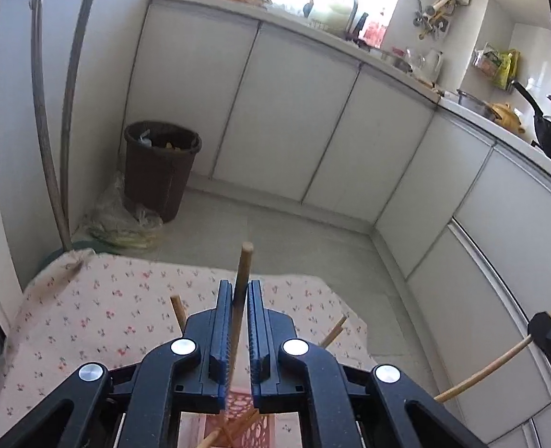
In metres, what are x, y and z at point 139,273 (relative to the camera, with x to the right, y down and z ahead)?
(-0.231, 0.087, 0.463)

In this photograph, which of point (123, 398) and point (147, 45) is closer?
point (123, 398)

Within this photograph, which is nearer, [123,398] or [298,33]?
[123,398]

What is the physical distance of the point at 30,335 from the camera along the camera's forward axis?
0.940ft

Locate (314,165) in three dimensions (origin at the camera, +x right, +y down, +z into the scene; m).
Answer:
(0.163, -0.241, 1.201)

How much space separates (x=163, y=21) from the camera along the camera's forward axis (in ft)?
2.61

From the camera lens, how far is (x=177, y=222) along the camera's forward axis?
103.1 centimetres

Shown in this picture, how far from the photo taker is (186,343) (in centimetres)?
8.0

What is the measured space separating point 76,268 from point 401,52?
5.660ft

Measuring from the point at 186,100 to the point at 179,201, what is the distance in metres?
0.38

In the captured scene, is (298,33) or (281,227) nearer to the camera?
(298,33)

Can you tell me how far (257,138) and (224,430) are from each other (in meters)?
1.01

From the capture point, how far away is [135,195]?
2.901ft

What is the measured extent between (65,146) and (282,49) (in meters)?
0.79

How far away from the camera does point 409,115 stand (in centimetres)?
110.0

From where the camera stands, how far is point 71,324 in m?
0.34

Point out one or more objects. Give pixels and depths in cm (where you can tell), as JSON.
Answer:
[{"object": "cherry-print cloth", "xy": [107, 316], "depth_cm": 37.6}, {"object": "brown waste bin", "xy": [160, 168], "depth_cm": 83.0}, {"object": "pink lattice holder", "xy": [245, 437], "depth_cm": 28.0}, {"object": "dark-tipped chopstick", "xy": [241, 277]}]

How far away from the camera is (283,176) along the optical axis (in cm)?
122.1
